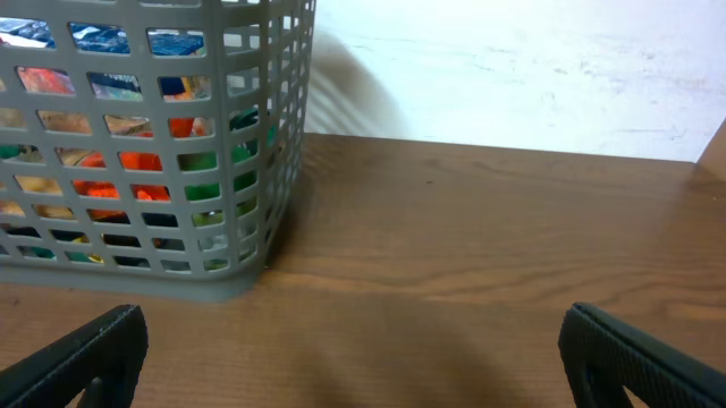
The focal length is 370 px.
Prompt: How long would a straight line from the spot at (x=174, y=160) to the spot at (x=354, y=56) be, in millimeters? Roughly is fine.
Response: 409 millimeters

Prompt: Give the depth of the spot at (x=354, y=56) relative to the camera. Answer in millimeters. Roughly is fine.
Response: 557 millimeters

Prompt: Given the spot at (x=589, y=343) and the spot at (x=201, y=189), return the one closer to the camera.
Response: the spot at (x=589, y=343)

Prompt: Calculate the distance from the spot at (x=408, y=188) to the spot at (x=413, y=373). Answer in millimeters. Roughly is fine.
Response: 267 millimeters

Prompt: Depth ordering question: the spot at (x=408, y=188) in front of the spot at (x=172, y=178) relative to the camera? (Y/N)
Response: N

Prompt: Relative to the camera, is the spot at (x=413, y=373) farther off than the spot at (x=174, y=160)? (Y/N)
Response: Y

